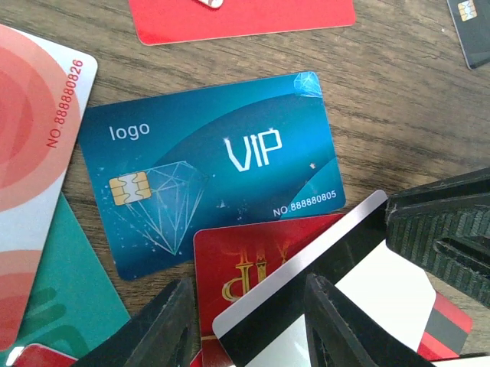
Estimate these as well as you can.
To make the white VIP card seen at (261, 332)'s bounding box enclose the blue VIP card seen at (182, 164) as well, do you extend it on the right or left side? Left.
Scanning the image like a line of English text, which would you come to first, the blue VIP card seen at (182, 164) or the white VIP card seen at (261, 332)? The blue VIP card.
